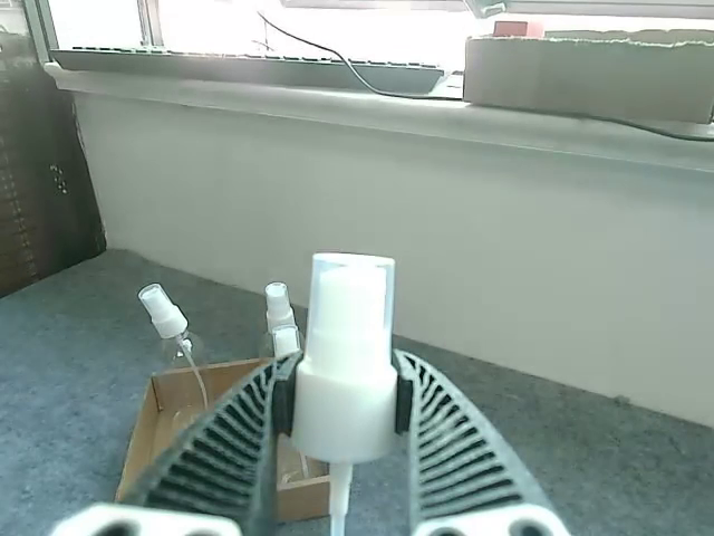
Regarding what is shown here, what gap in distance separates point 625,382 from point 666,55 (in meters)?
0.299

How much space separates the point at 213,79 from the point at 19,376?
371 millimetres

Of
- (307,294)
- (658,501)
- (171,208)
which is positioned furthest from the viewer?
(171,208)

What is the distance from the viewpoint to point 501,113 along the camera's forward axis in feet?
1.329

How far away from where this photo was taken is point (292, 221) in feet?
1.962

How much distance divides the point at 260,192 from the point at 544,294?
0.342m

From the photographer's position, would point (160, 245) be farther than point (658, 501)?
Yes

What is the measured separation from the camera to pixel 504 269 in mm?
495

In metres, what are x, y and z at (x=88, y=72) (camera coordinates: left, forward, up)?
(0.351, 0.630, 0.246)

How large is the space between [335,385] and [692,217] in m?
0.397

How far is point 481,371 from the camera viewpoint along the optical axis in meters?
0.533

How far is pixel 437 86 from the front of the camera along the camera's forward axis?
18.09 inches

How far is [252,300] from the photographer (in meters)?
0.659

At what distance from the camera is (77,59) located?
2.049 ft

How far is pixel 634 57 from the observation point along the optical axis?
33.8cm

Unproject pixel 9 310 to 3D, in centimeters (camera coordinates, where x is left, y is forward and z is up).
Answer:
(45.5, 63.7, -5.3)

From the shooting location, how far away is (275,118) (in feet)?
1.802

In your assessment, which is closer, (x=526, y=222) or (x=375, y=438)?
(x=375, y=438)

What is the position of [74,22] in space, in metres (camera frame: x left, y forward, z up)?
(0.428, 0.728, 0.356)

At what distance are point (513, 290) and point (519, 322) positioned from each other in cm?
3.6

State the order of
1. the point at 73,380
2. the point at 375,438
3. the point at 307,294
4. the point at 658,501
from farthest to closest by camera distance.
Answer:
the point at 307,294, the point at 73,380, the point at 658,501, the point at 375,438

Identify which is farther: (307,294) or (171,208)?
(171,208)
